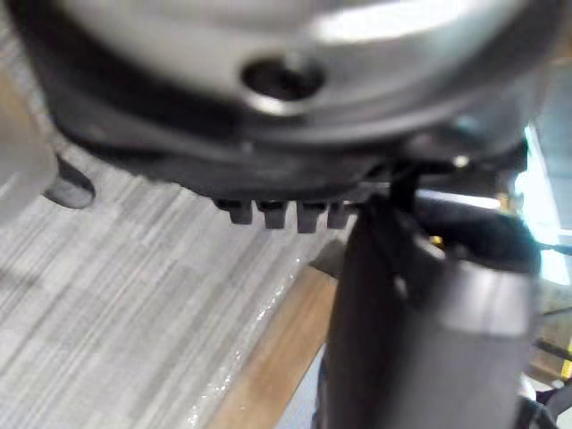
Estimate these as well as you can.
Between the spot at pixel (38, 294) and the spot at pixel (458, 135), the one more in the foreground is the spot at pixel (458, 135).
Between the spot at pixel (137, 253) and the spot at pixel (446, 174), the one more in the foreground is the spot at pixel (446, 174).
Between the spot at pixel (298, 54) and the spot at pixel (19, 231), the one more in the foreground is the spot at pixel (298, 54).
The picture puts the spot at pixel (167, 360) at a depth of seventy-two centimetres.
Measured point to point, the spot at pixel (38, 294) and the spot at pixel (167, 360) are thirty-four centimetres apart.
The distance of the spot at pixel (19, 231) from the spot at pixel (446, 174) is about seventy centimetres.
